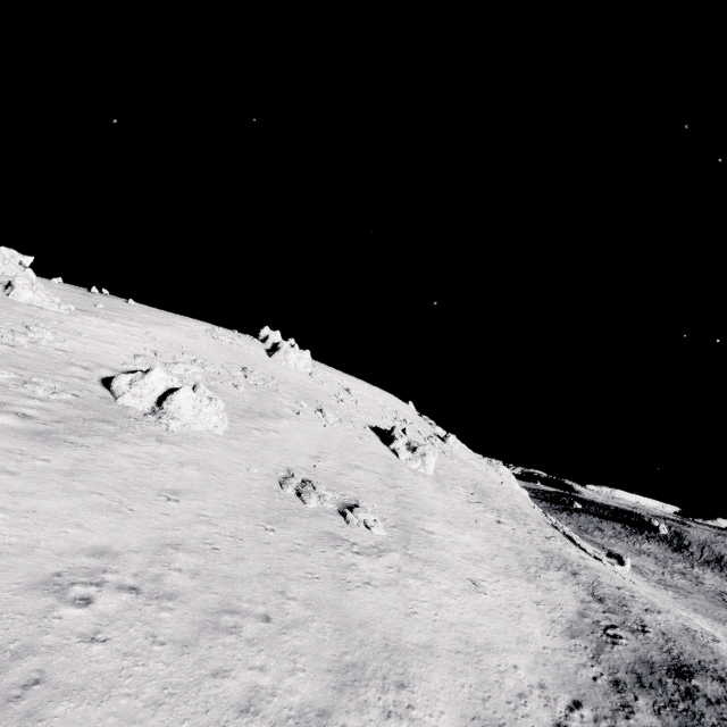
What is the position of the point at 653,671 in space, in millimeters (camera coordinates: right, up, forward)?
(14447, -15351, 18094)

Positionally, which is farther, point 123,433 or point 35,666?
point 123,433

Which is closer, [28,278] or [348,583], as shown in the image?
[348,583]

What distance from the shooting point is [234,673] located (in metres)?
9.62

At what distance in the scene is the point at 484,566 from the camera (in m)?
23.8

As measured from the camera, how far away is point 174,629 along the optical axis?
1001 centimetres

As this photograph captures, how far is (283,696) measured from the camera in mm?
9594

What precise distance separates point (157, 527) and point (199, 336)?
33.3 metres

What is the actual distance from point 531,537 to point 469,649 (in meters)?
21.9

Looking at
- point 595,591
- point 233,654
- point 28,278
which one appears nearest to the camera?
point 233,654

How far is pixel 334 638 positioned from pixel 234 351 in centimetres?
3690

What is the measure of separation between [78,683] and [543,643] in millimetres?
19356

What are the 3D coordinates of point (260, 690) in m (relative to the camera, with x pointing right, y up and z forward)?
(-2.69, -8.54, 9.50)

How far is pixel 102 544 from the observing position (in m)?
11.7

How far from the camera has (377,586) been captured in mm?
16312

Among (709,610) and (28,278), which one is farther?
(709,610)

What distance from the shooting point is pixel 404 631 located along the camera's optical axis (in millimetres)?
14344

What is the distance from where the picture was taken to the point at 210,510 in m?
16.0

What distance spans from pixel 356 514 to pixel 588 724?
1268 centimetres

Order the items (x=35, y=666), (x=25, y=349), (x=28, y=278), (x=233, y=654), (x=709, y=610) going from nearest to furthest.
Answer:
(x=35, y=666)
(x=233, y=654)
(x=25, y=349)
(x=28, y=278)
(x=709, y=610)

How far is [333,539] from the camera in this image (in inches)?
723

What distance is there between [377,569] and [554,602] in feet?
43.6

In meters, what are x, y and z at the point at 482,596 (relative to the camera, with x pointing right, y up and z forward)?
(6.46, -12.71, 19.80)
